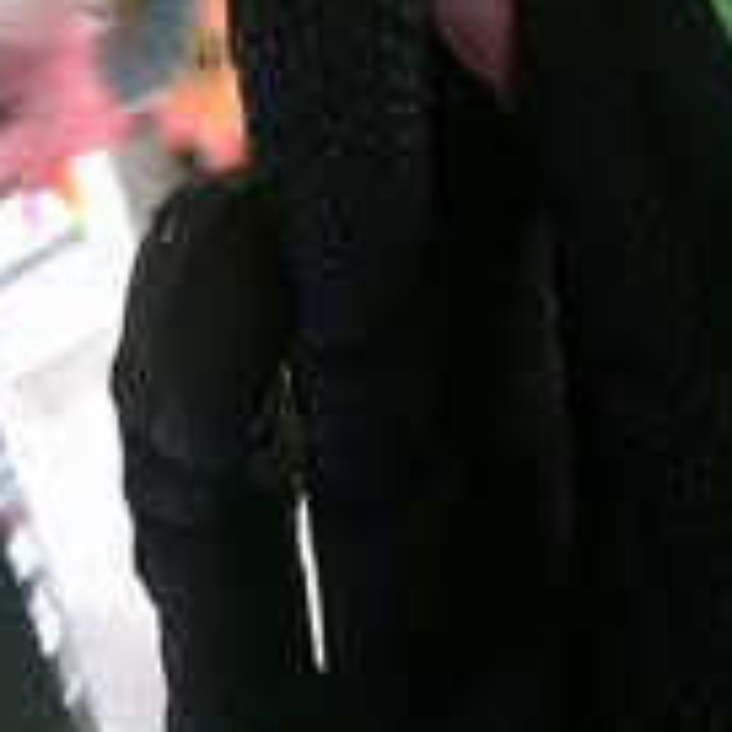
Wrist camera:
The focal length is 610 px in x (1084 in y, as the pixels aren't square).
[request] Is the separation between the surface at (29,632) and the camera under 2000 millimeters?
[reply] yes
[request] Is the separation between the surface at (158,34) and the camera under 400 millimeters?
[reply] yes
[request] Is the separation between the surface at (212,88) and the camera under 90 millimeters?
[reply] no
[request] Is the separation between the surface at (13,632) and the camera under 2000 millimeters?
[reply] yes
[request] How far is the surface at (13,632) located from the surface at (29,632)?
[reply] 16 millimeters
[request] The surface at (158,34) from the surface at (212,88), distance?
[reply] 60 millimeters
